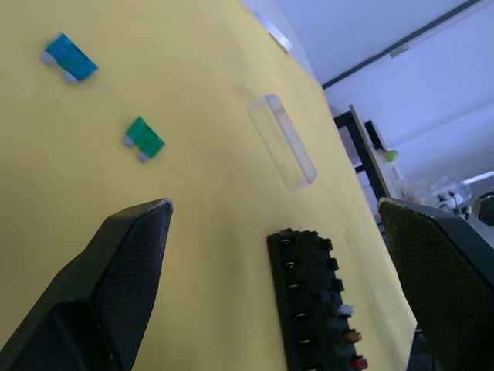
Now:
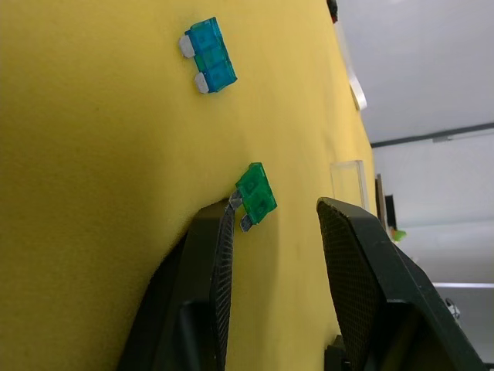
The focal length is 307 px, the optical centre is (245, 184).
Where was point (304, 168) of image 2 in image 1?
[204, 113]
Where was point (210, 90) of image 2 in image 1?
[78, 80]
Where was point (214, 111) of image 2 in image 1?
[89, 92]
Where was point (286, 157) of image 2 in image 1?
[177, 109]
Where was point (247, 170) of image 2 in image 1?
[132, 122]
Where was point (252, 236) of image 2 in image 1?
[148, 164]
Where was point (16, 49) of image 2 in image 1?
out of view
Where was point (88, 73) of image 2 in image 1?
out of view
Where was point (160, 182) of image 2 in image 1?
[53, 140]
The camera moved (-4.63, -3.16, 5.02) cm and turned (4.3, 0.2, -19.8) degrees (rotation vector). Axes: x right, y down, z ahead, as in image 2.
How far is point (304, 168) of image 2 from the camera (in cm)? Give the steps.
Same point in image 1: (204, 113)
Lens distortion: small
Without the rotation = (204, 113) rotated by (-4.3, -0.2, 19.8) degrees = (226, 127)
Disparity in x = 226 − 304 = -78 px
Pixels from centre = 226 − 245 = -19 px
Depth = (focal length × move right − pixels from centre × move ahead) ÷ disparity = (307 × (-4.63) − (-19) × 5.02) ÷ (-78) = (-1421.41 − (-95.38)) ÷ (-78) = -1326.03 ÷ (-78) = 17.0 cm
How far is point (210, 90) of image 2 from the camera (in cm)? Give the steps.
Same point in image 1: (78, 80)
Lens distortion: small
Without the rotation = (78, 80) rotated by (-4.3, -0.2, 19.8) degrees = (121, 56)
Disparity in x = 121 − 210 = -89 px
Pixels from centre = 121 − 245 = -124 px
Depth = (focal length × move right − pixels from centre × move ahead) ÷ disparity = (307 × (-4.63) − (-124) × 5.02) ÷ (-89) = (-1421.41 − (-622.48)) ÷ (-89) = -798.93 ÷ (-89) = 9.0 cm
